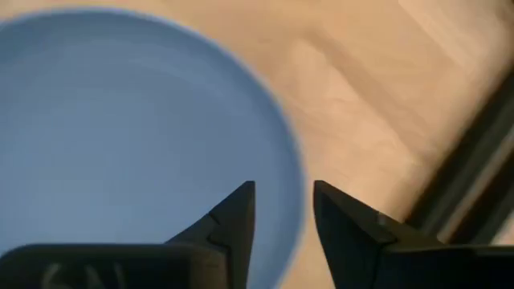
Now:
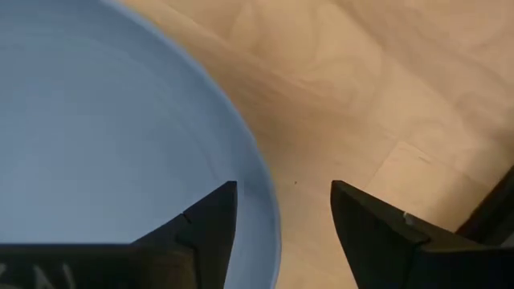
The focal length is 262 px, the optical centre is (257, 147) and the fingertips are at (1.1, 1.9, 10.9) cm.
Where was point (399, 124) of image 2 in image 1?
[367, 145]
